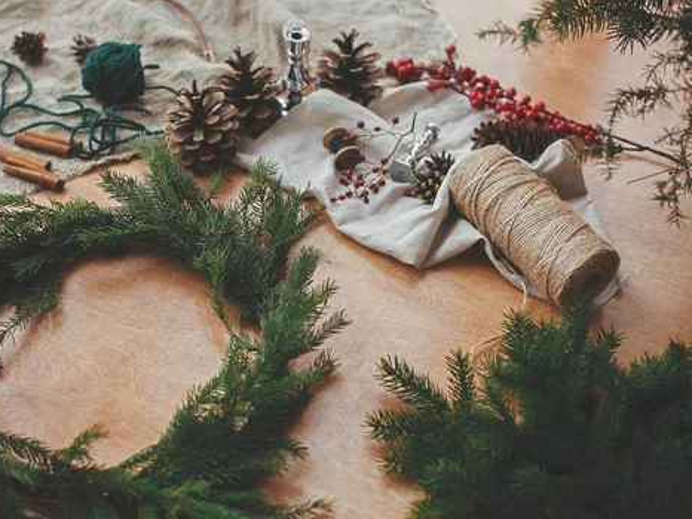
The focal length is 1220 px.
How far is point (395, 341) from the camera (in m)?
1.013
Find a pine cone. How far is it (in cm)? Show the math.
Position in the image: (202, 128)
Endpoints: (195, 80), (204, 171)
Apparent span = sqrt((204 - 195)^2 + (171 - 80)^2) = 91 px
True span: about 8.4 cm
Depth = focal length * true span / apparent span = 1220 * 8.4 / 91 = 112.6 cm
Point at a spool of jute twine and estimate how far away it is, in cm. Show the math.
Position in the image: (532, 226)
Endpoints: (461, 160), (602, 289)
Apparent span = sqrt((602 - 461)^2 + (289 - 160)^2) = 191 px
True span: about 15.9 cm
Depth = focal length * true span / apparent span = 1220 * 15.9 / 191 = 101.6 cm
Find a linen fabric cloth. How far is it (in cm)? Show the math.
Position in the image: (392, 202)
Endpoints: (259, 137), (624, 270)
Apparent span = sqrt((624 - 259)^2 + (270 - 137)^2) = 388 px
True span: about 35.4 cm
Depth = focal length * true span / apparent span = 1220 * 35.4 / 388 = 111.3 cm
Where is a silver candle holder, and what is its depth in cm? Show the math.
Position in the image: (294, 67)
Endpoints: (285, 114), (299, 25)
Apparent span = sqrt((299 - 285)^2 + (114 - 25)^2) = 90 px
True span: about 8.6 cm
Depth = focal length * true span / apparent span = 1220 * 8.6 / 90 = 116.6 cm
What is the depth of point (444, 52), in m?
1.267
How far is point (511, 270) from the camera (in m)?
1.043
